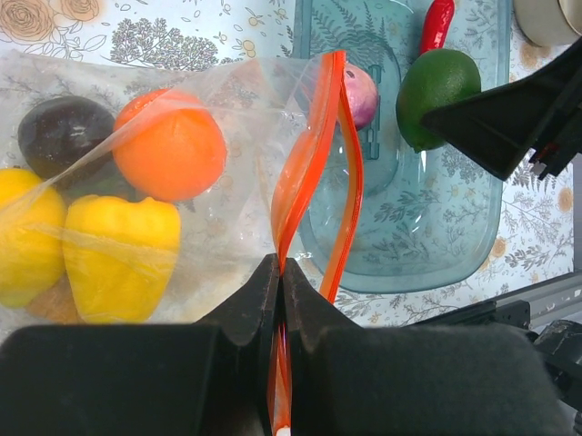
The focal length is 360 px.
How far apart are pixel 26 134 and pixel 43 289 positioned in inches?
4.13

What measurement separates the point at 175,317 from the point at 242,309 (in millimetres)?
263

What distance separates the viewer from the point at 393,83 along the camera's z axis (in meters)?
0.41

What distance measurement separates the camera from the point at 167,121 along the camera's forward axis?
0.760 ft

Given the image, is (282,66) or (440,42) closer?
(282,66)

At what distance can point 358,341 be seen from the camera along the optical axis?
0.03 metres

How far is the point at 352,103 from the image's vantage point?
1.019ft

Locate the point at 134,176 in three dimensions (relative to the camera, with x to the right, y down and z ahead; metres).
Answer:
(-0.101, -0.030, 0.240)

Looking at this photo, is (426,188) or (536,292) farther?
(536,292)

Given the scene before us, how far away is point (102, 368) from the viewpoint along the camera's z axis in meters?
0.03

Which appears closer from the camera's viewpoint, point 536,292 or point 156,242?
point 156,242

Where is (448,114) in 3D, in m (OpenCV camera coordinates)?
(0.123, -0.079, 0.263)

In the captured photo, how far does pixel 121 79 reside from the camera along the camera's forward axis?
11.65 inches

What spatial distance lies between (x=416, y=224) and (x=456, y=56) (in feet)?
0.69

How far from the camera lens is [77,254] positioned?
0.22m

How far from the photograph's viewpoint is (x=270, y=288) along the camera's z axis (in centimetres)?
10.3

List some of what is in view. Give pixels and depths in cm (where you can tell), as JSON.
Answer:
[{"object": "dark round fruit", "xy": [59, 132], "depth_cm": 24.2}, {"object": "blue tray", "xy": [436, 236], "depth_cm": 45.5}, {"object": "yellow pepper", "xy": [123, 250], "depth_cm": 22.3}, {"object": "lemon", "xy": [23, 236], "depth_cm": 21.3}, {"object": "clear zip-top bag", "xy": [227, 118]}, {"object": "orange-red zipper", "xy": [309, 154]}]

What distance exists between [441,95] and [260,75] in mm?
166
